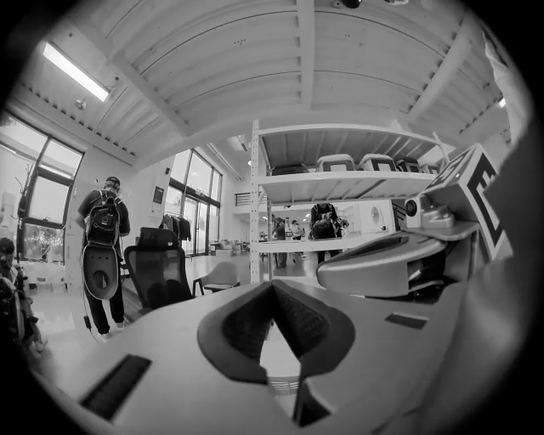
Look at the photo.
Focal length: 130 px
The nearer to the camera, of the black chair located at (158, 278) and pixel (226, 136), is the black chair located at (158, 278).
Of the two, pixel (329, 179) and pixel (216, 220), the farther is pixel (216, 220).
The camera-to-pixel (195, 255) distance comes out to 4.51 metres.
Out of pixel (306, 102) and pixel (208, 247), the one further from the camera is pixel (208, 247).
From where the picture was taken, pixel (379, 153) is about 1.04 metres away.
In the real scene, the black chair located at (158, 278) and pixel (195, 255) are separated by 4.55 metres, point to point.
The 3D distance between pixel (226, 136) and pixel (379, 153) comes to 2.07 metres.
